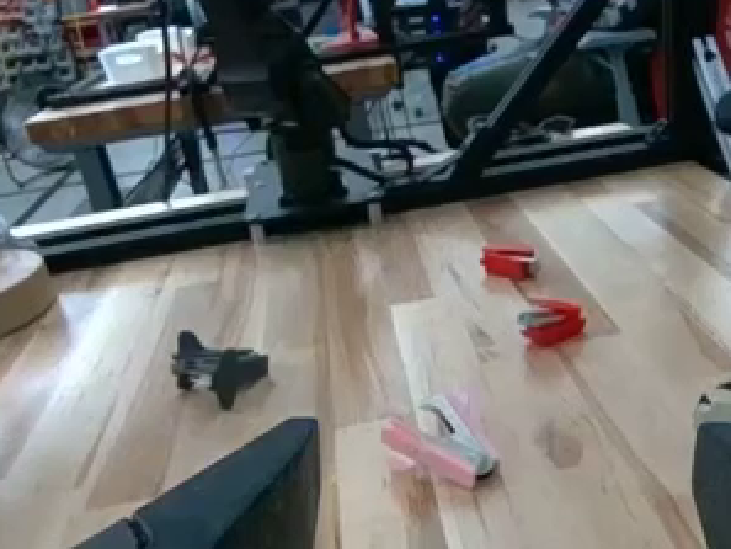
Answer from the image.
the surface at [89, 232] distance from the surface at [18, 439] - 36 centimeters
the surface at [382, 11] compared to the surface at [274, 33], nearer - the surface at [274, 33]
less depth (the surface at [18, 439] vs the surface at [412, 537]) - the surface at [412, 537]
